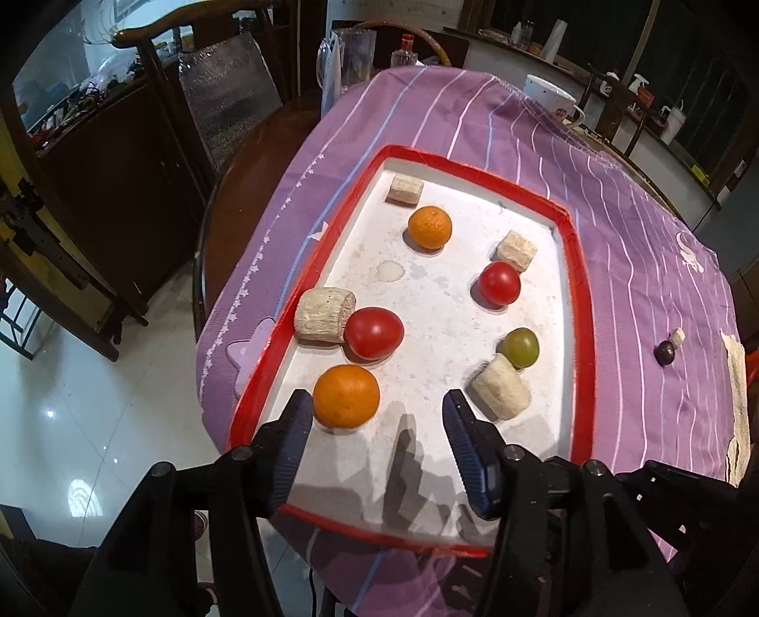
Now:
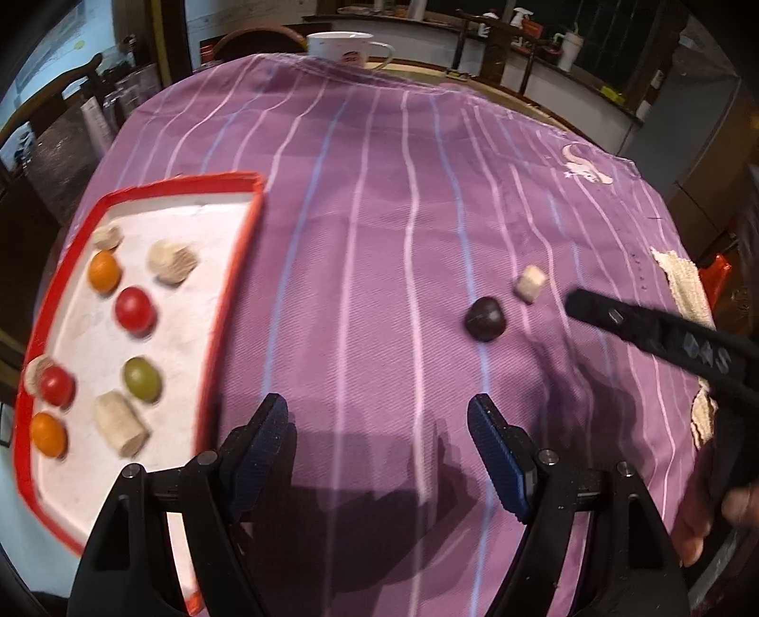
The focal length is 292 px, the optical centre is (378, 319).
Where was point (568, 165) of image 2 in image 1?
[681, 253]
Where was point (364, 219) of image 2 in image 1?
[612, 271]
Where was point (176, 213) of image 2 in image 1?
[479, 202]
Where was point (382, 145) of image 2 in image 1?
[598, 210]
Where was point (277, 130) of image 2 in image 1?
[534, 164]
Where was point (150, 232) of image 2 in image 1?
[455, 208]
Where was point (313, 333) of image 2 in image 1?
[606, 341]
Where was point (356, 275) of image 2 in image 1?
[616, 309]
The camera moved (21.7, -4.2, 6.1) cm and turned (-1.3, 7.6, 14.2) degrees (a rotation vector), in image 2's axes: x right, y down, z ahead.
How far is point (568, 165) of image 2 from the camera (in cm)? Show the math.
Match in image 1: (681, 253)
Lens distortion: too large to triangulate
Depth by eye ≈ 33.9 cm
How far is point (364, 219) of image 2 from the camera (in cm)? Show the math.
Match in image 1: (612, 271)
Lens distortion: too large to triangulate
Depth by eye ≈ 21.3 cm
